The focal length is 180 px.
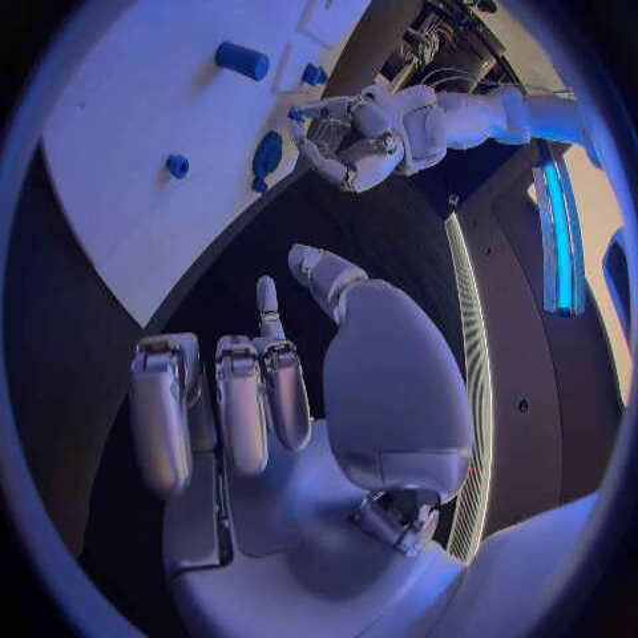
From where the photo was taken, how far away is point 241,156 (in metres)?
0.179

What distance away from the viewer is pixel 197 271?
25.6cm

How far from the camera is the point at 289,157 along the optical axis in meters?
0.313

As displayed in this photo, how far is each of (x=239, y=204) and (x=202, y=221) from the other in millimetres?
85

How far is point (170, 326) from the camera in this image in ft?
0.775

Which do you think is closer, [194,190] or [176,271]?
[194,190]

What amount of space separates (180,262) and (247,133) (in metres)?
0.151

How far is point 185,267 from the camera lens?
204 mm

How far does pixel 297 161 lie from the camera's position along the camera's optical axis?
0.378 metres

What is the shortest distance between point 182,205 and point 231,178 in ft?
0.265

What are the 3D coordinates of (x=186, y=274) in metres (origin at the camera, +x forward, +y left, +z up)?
(0.228, 0.193, 0.053)

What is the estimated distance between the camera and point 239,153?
17.3cm

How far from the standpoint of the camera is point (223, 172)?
6.63 inches

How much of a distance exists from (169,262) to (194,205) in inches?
2.38

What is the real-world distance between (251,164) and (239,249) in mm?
150

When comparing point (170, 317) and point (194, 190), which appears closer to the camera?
point (194, 190)

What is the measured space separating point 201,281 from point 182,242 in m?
0.117

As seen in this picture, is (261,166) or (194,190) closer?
(194,190)

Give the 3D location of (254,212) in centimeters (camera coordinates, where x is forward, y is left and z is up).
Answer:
(34.4, 12.8, 18.1)

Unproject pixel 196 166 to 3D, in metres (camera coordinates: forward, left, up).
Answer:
(0.123, 0.111, 0.113)

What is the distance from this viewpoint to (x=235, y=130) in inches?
5.53
